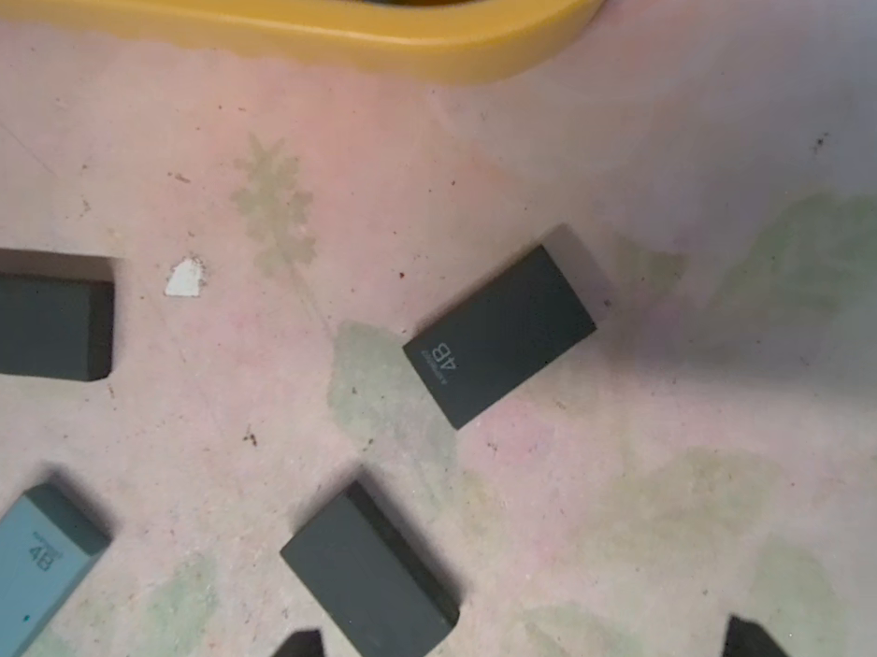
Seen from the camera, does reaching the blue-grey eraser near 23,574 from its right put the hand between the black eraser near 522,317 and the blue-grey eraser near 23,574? yes
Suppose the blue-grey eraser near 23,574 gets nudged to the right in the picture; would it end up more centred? yes
